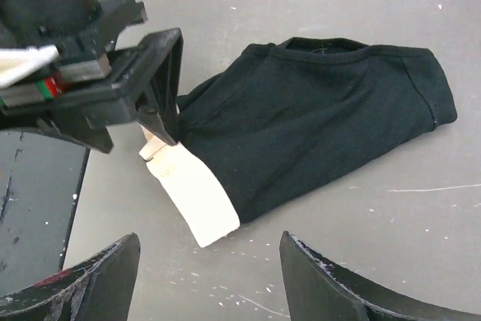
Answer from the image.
Robot self-check: advance 10 centimetres in gripper direction; still short of the black fabric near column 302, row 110?
a: Yes
b: No
a
side-to-side offset of the black fabric from fingertips
a: right 7.6 centimetres
b: left 7.6 centimetres
a
